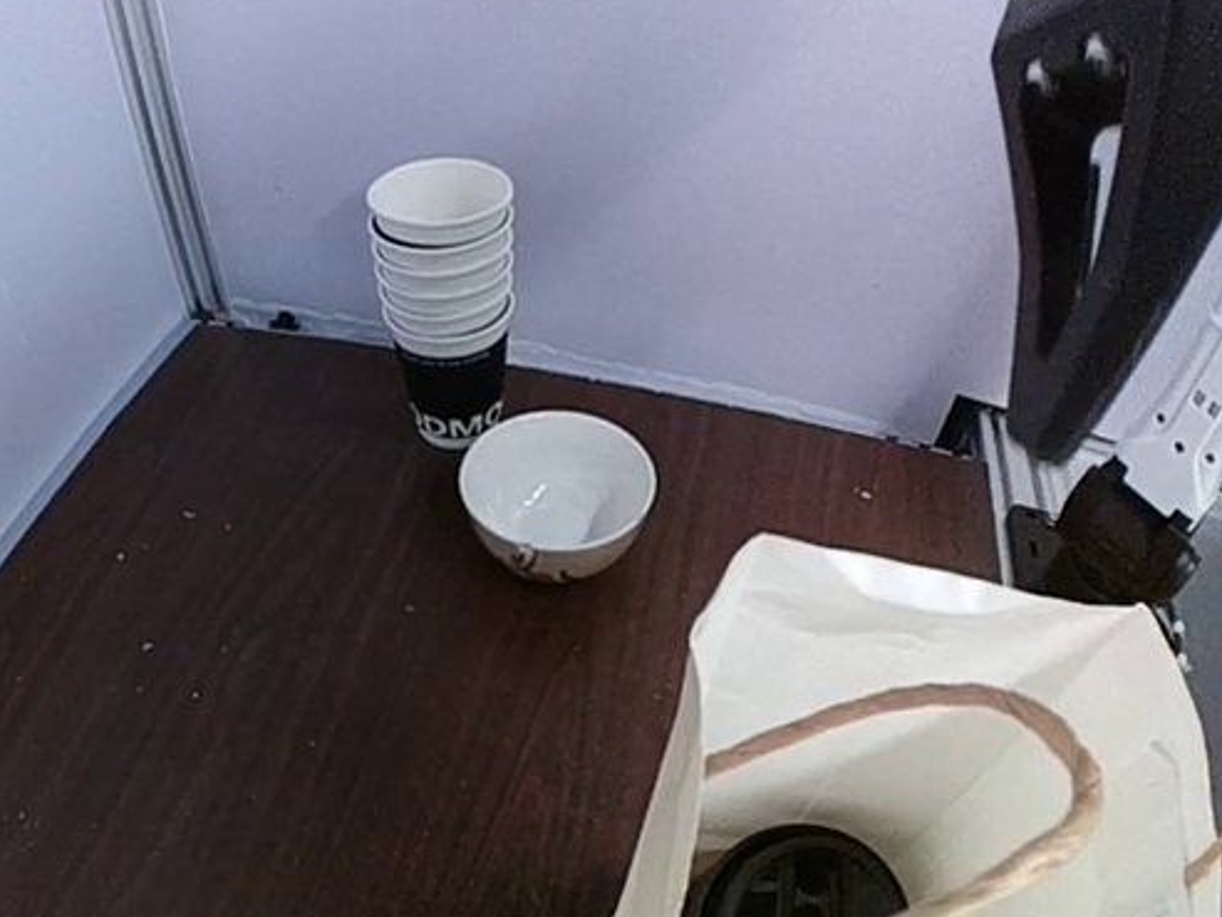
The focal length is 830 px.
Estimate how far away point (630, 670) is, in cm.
48.1
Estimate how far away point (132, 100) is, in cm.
59.9
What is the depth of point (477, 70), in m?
0.543
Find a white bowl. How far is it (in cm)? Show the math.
Pixel: (558, 482)
Opposite edges: (462, 496), (653, 496)
Apparent size = 653 − 462 = 191 px
Actual size ≈ 11.4 cm
Depth = focal length × actual size / apparent size = 830 × 11.4 / 191 = 49.5 cm
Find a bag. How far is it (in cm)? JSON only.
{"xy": [1032, 801], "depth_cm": 22.9}
